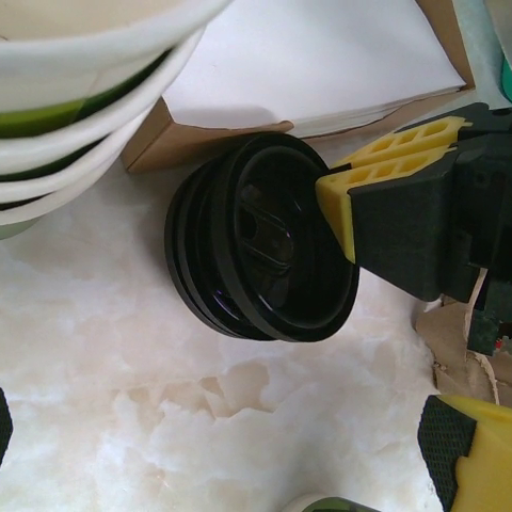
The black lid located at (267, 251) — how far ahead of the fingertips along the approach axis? Estimated 11.2 centimetres.
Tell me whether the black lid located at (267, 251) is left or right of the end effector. That's right.
